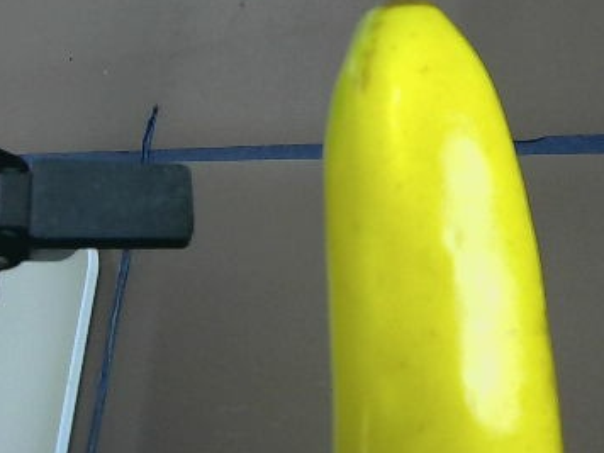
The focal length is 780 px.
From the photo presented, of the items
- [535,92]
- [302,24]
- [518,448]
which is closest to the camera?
[518,448]

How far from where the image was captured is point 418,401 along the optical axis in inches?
4.72

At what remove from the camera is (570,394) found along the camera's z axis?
37.1 cm

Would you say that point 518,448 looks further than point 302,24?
No

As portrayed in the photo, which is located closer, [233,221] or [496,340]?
[496,340]

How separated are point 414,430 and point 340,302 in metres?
0.024

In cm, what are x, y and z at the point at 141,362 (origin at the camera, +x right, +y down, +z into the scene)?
(-11.0, 9.3, 56.3)

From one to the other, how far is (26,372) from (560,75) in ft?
1.524

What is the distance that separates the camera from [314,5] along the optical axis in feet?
1.700

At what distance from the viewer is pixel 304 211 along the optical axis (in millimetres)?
494

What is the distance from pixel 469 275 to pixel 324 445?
1.164ft

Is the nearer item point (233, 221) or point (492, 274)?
point (492, 274)

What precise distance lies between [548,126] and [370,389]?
30.8cm

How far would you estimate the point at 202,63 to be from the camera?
22.76 inches

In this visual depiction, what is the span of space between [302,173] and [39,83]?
32.5cm

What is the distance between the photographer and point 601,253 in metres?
0.371

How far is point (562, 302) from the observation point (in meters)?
0.380

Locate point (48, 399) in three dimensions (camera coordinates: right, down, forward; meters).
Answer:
(-0.187, 0.128, 0.615)

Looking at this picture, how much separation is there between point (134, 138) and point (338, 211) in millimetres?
501

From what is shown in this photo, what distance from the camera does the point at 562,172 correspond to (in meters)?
0.390

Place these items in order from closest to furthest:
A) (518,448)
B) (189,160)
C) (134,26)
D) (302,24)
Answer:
(518,448), (302,24), (189,160), (134,26)

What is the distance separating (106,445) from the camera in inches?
22.49

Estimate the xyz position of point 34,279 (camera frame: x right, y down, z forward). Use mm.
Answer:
(-212, 41, 655)
